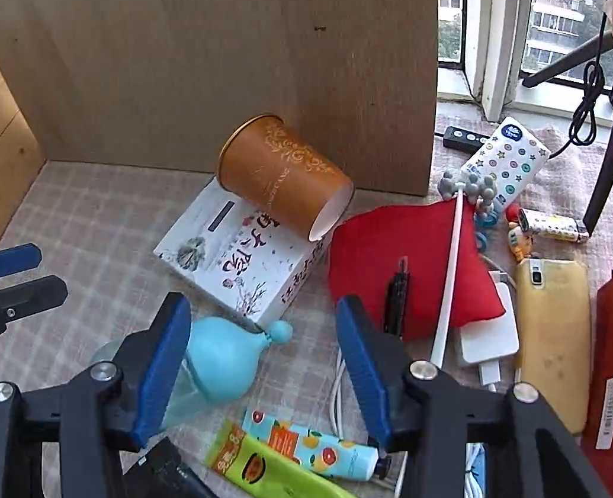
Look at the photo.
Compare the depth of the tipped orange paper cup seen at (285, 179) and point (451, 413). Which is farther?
tipped orange paper cup seen at (285, 179)

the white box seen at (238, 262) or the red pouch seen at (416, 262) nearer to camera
red pouch

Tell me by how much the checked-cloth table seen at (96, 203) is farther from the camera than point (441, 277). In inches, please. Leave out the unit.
6.3

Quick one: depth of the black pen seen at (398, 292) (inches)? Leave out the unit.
9.0

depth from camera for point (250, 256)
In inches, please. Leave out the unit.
10.9

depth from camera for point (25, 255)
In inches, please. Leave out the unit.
7.9

